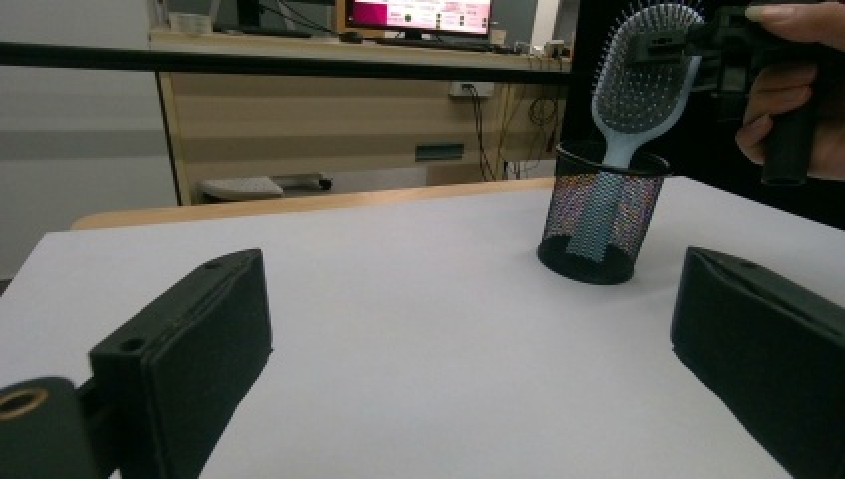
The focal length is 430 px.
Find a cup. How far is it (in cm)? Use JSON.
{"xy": [602, 194], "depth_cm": 32.5}
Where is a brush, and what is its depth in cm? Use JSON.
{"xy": [640, 94], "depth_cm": 34.2}
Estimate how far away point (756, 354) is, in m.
0.073
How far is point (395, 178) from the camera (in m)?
2.038
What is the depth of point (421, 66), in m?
1.174
